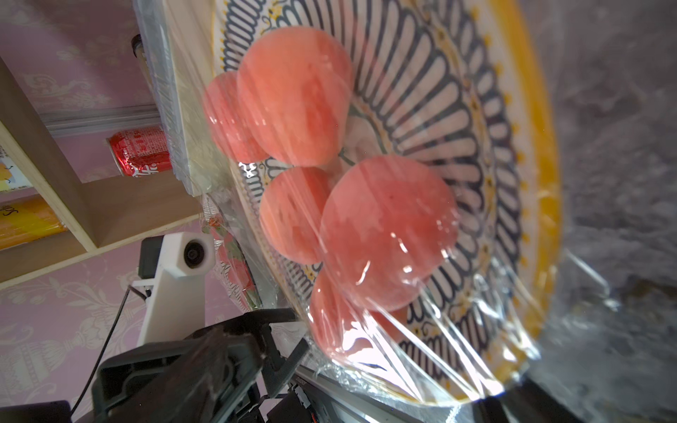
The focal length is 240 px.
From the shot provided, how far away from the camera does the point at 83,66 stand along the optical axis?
545 mm

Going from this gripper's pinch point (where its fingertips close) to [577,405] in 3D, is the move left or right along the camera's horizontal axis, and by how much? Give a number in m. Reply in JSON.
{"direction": "right", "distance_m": 0.088}

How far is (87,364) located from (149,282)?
1.962 ft

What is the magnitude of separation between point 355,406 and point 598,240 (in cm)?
28.1

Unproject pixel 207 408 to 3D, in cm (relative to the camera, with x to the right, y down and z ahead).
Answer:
(-4.7, 6.7, 8.5)

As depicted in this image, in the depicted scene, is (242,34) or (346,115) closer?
(346,115)

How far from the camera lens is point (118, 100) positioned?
0.654 metres

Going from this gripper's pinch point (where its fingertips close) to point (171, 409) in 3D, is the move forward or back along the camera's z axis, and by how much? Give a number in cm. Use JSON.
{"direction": "back", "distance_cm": 2.7}

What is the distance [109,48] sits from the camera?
21.36 inches

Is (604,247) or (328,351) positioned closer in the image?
(604,247)

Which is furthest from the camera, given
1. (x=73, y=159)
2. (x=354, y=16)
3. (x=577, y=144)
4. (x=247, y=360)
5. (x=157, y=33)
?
(x=73, y=159)

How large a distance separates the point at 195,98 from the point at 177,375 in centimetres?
16.8

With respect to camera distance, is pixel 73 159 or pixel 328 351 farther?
pixel 73 159

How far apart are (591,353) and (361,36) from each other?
0.433ft

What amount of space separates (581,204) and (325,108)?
8.5cm

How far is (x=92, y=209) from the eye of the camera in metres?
0.501

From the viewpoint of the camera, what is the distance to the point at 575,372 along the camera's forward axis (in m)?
0.085

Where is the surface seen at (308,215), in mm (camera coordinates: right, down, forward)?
(-14, 3, 111)

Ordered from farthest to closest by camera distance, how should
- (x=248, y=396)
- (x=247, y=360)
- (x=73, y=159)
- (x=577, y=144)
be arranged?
(x=73, y=159)
(x=248, y=396)
(x=247, y=360)
(x=577, y=144)

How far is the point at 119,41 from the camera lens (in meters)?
0.538

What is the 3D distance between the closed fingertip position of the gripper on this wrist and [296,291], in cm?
9.2

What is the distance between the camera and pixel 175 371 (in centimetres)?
7.2

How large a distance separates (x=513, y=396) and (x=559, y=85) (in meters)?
0.080

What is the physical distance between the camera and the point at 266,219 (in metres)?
0.124

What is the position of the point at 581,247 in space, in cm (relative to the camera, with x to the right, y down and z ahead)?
(7.4, 1.2, 7.2)

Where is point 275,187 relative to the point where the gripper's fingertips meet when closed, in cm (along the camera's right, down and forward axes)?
(-3.1, -6.0, 2.0)

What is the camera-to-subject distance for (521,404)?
0.205ft
